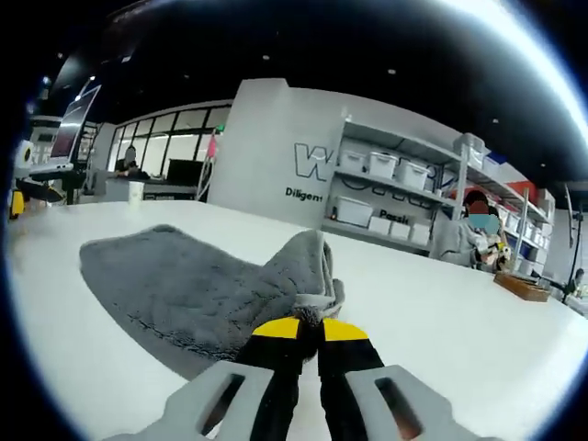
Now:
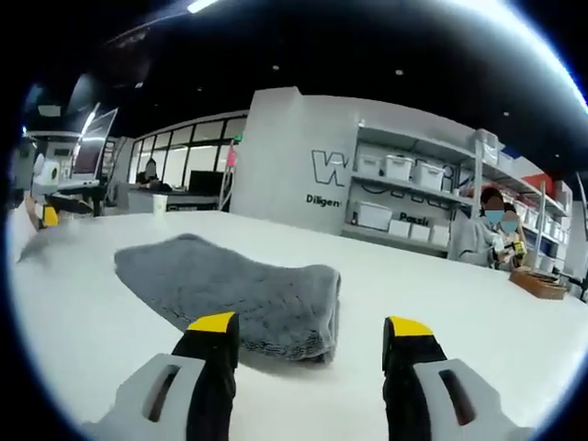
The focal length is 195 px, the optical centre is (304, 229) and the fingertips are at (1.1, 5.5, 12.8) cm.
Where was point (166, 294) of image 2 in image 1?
[135, 298]
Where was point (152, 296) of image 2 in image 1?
[115, 300]
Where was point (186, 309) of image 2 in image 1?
[157, 318]
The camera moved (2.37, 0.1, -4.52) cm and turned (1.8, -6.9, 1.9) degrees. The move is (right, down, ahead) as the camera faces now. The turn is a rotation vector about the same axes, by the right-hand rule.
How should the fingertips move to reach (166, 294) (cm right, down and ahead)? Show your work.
Match in image 1: (135, 298)
Lens distortion: too large to triangulate
Depth ≈ 18.3 cm
Right of the camera ≈ -16.6 cm
Down from the camera ≈ 7.9 cm
Offset = (right, down, depth) − fingertips = (-16.6, 7.9, 18.3) − (1.1, 5.5, 12.8) = (-17.7, 2.4, 5.5) cm
Between the fingers? no
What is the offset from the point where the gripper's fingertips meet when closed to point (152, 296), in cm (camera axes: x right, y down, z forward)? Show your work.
Match in image 1: (115, 300)
Lens distortion: too large to triangulate
Depth ≈ 17.2 cm
Right of the camera ≈ -18.4 cm
Down from the camera ≈ 8.1 cm
Offset = (right, down, depth) − fingertips = (-18.4, 8.1, 17.2) − (1.1, 5.5, 12.8) = (-19.5, 2.6, 4.4) cm
Between the fingers? no
